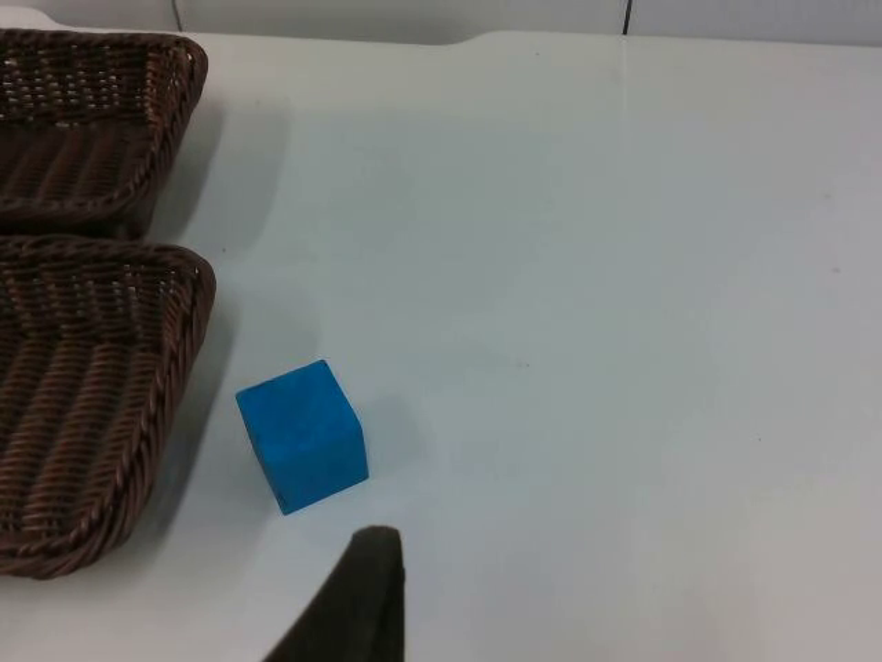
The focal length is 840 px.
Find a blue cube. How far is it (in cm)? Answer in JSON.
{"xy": [301, 435], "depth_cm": 40.7}
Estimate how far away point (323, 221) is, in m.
0.579
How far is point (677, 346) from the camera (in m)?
0.504
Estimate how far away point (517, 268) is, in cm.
54.8
